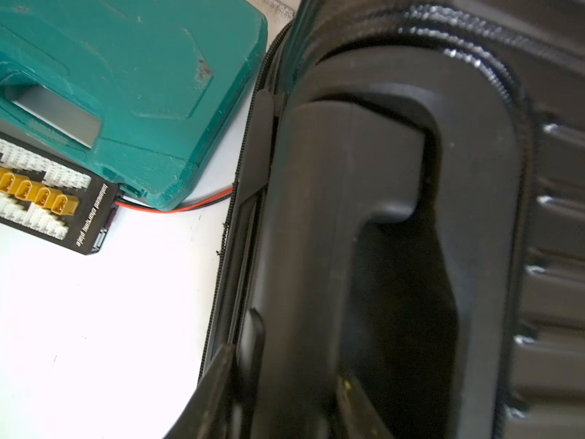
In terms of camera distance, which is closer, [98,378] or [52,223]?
[52,223]

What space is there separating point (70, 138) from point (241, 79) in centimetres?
15.0

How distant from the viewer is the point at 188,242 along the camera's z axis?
9.68 inches

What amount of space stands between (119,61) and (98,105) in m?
0.036

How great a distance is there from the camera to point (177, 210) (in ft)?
0.782

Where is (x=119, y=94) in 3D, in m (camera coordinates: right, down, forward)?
(-0.136, -0.092, 0.184)

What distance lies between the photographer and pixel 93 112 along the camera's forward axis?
0.628 ft

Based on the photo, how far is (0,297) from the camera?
20.6 centimetres

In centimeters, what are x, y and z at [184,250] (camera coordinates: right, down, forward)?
(-11.1, 2.9, 24.5)

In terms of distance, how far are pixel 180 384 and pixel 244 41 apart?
1.019ft

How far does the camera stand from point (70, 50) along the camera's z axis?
17.5cm

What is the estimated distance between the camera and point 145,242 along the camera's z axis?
0.236m

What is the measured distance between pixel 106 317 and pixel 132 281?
0.039 meters

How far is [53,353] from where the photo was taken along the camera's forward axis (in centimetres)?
21.6

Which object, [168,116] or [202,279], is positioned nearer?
[168,116]

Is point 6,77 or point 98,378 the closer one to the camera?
point 6,77

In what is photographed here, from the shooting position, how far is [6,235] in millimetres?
207
